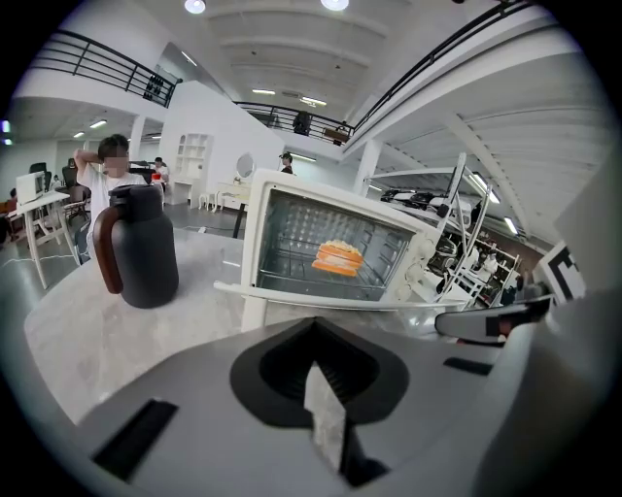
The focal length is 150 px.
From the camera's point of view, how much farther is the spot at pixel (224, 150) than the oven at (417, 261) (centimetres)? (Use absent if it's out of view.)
~254.8 centimeters
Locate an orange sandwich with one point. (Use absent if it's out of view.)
(337, 257)
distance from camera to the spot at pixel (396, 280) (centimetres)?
~31.9 centimeters
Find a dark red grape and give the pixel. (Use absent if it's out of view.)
absent
